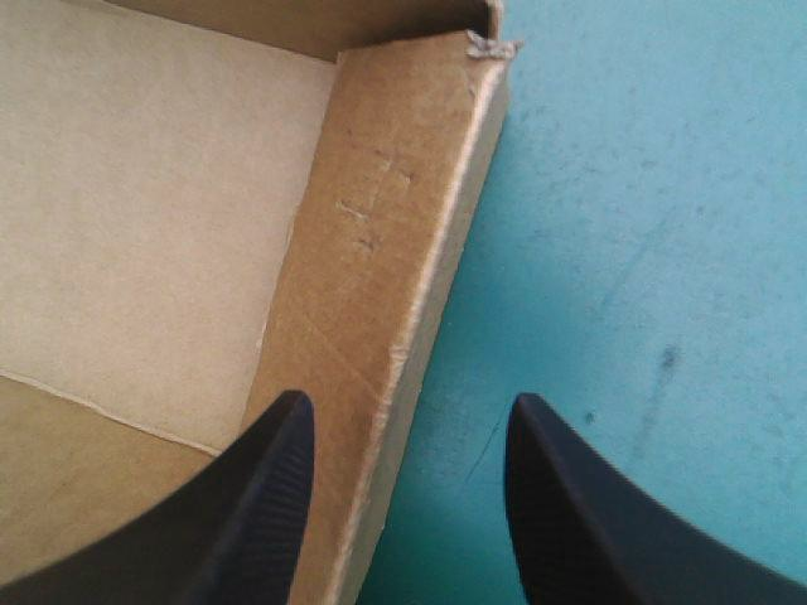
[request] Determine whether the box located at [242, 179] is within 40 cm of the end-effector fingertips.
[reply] yes
